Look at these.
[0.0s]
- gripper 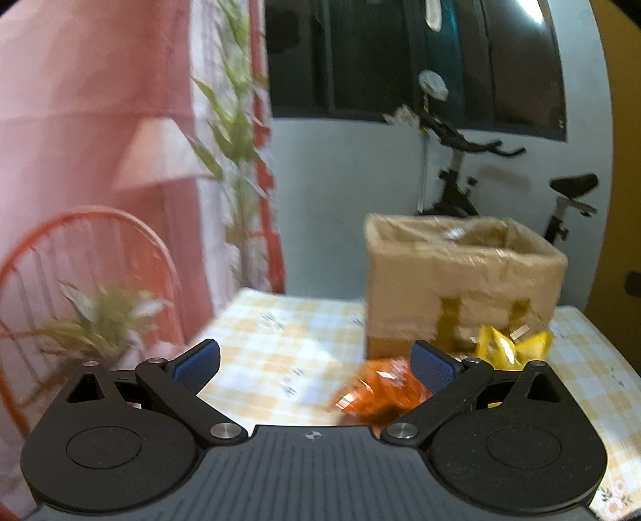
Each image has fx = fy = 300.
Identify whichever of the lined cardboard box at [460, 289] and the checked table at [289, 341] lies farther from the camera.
The checked table

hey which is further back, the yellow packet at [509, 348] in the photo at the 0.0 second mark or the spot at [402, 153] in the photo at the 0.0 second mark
The spot at [402, 153] in the photo at the 0.0 second mark

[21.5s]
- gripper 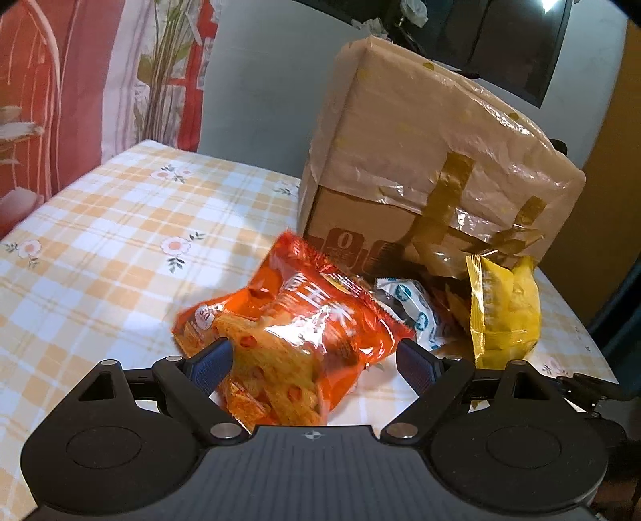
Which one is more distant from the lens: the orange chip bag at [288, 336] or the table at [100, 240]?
The table

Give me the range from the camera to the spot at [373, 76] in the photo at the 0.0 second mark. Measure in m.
1.503 m

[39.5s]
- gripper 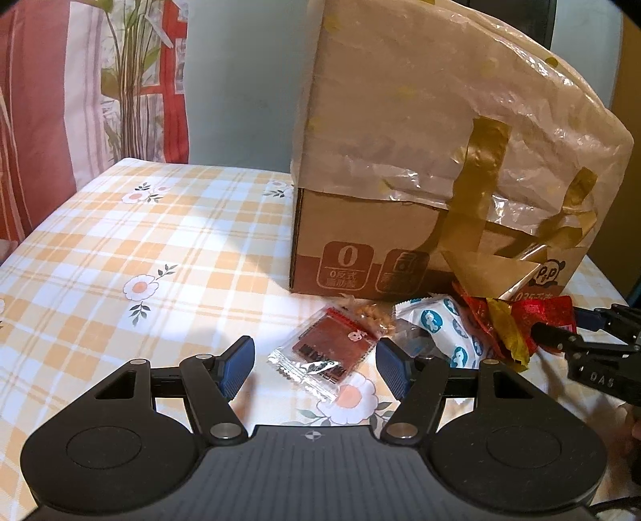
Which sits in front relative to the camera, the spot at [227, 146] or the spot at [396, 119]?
The spot at [396, 119]

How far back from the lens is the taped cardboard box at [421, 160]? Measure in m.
0.163 m

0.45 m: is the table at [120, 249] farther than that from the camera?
Nope

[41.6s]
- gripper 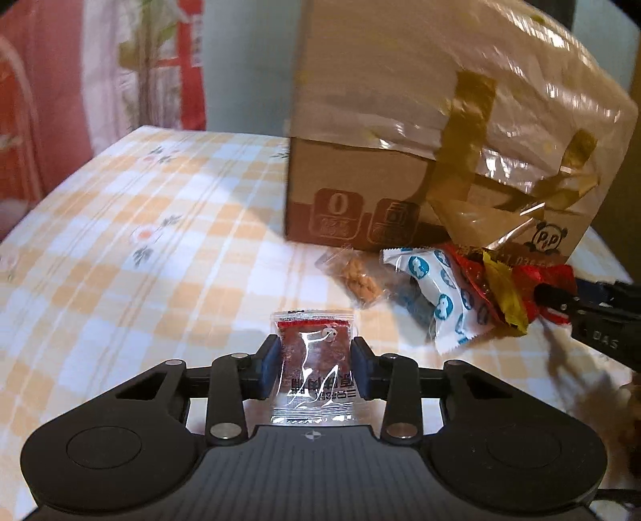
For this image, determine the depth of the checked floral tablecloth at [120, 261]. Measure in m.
0.207 m

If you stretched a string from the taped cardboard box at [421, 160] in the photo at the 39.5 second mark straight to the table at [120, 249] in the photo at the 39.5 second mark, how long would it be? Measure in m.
0.268 m

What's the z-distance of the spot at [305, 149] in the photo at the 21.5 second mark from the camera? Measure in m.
1.456 m

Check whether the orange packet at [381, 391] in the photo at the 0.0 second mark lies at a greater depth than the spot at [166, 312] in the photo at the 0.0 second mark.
Nope

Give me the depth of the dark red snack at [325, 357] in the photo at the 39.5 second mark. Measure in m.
0.193 m

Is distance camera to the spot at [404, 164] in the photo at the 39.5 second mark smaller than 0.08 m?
Nope

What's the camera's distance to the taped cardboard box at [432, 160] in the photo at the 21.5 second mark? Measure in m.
0.228 m

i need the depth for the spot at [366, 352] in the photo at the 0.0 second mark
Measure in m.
0.417 m

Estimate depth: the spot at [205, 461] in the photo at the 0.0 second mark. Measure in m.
0.048 m

